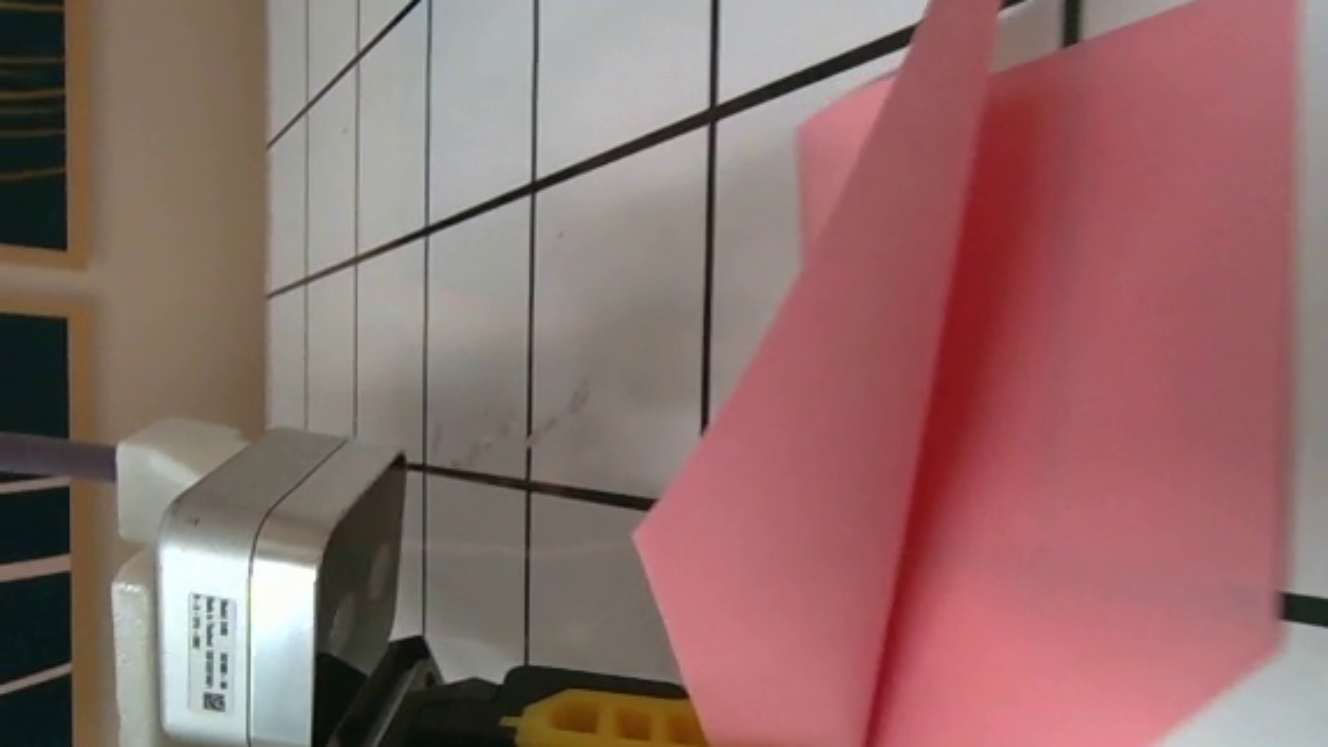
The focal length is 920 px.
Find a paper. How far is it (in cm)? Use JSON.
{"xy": [962, 550], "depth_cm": 17.1}
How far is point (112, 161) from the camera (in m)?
0.603
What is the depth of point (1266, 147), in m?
0.128
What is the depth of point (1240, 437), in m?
0.132
